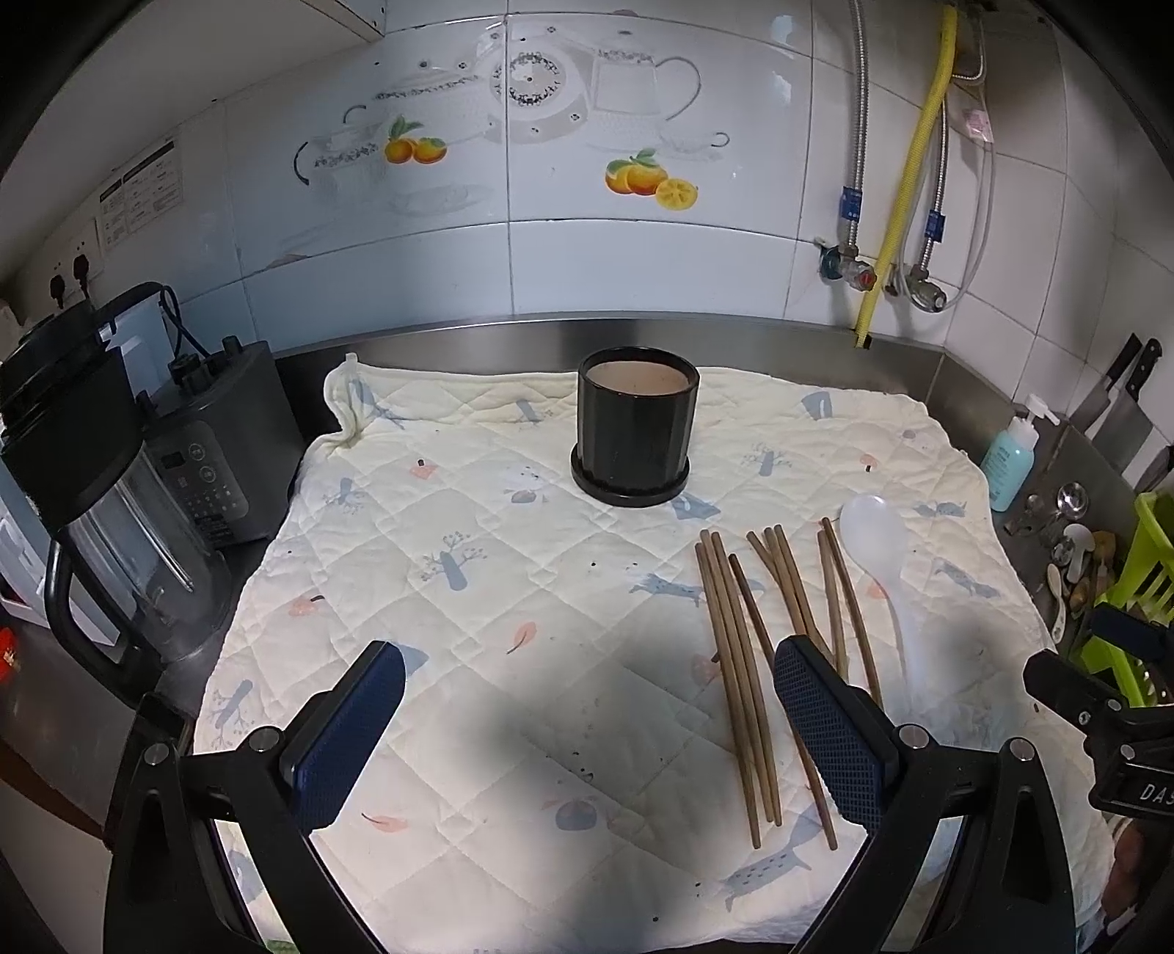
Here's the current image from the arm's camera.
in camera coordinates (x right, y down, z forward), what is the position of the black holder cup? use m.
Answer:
(0.028, -0.084, 0.337)
